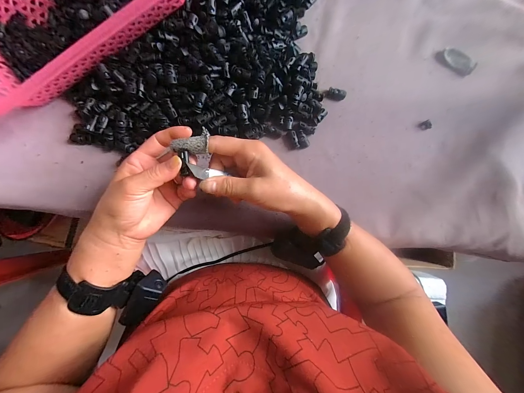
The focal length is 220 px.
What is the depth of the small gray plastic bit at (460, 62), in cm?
36.6
